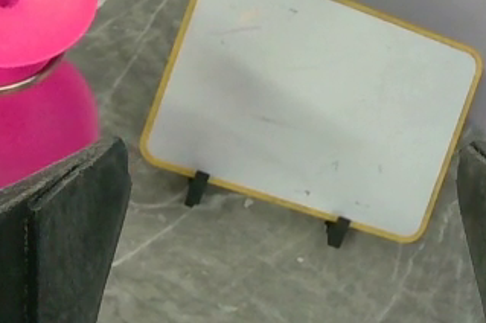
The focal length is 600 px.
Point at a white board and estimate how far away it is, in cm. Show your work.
Pixel: (320, 105)
Endpoints: (173, 53), (451, 152)
Apparent size = √((451 - 173)² + (152 - 53)²) = 295 px
Physical size ≈ 29.6 cm
Distance = focal length · physical size / apparent size = 600 · 29.6 / 295 = 60.2 cm
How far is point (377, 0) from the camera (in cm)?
68.2
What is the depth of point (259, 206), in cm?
60.8
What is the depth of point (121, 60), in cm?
63.5
